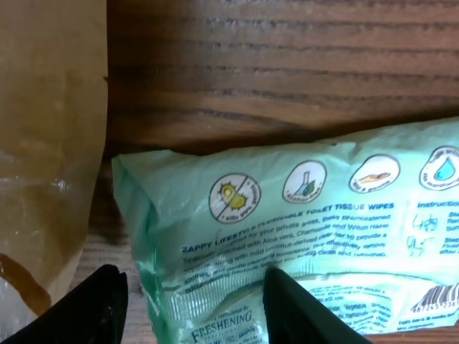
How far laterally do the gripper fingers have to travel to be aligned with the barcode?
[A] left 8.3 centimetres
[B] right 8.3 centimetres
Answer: [B]
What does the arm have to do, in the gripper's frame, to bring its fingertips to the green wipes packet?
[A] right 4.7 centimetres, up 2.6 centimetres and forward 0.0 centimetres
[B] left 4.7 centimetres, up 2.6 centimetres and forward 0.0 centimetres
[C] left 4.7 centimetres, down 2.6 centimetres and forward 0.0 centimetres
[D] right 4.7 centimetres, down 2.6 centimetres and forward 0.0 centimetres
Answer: [A]
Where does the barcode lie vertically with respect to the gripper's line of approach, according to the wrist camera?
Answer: down 0.8 centimetres
